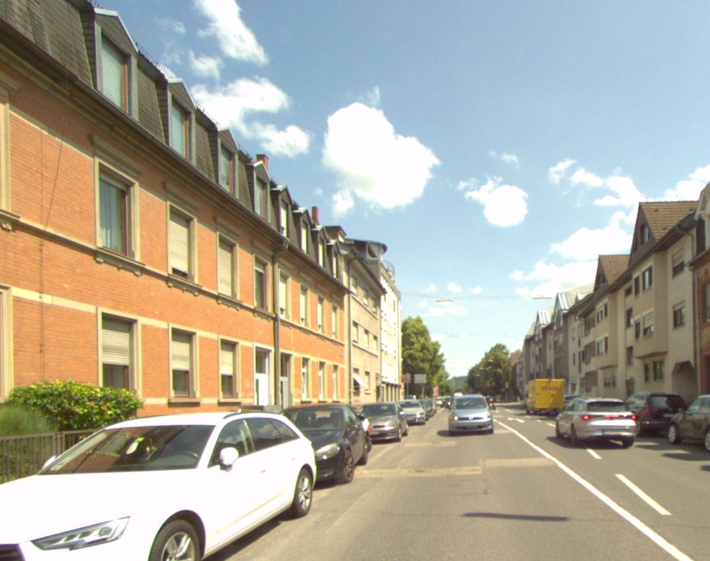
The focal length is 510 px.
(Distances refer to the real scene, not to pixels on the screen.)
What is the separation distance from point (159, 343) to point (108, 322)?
1.69 meters

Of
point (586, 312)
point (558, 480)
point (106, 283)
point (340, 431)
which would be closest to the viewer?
point (558, 480)

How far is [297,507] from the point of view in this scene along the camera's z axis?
6.47 metres

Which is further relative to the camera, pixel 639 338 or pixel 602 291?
pixel 602 291

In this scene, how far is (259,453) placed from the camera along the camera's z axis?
6.06 m

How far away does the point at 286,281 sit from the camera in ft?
75.9

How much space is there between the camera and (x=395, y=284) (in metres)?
50.8

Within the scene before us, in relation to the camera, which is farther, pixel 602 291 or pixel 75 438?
pixel 602 291

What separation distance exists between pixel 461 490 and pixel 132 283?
9.45m

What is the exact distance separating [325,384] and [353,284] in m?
8.52

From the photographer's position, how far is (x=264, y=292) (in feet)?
68.7

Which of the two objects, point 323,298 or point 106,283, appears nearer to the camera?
point 106,283

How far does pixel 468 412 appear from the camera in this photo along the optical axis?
742 inches

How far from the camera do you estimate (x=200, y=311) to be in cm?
1643

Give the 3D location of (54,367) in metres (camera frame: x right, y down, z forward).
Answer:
(-5.65, 1.83, 11.43)

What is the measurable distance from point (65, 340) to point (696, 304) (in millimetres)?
24140

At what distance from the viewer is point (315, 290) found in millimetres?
26281

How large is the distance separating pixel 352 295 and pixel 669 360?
1923cm

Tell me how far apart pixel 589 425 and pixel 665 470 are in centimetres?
289

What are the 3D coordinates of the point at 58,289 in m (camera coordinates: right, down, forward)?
(-5.60, 0.35, 11.89)

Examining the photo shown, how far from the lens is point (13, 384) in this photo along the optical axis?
34.7ft

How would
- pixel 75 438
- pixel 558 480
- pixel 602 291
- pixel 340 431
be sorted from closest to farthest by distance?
pixel 558 480 < pixel 75 438 < pixel 340 431 < pixel 602 291

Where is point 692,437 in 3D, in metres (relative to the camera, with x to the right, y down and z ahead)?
(9.25, 4.09, 11.97)
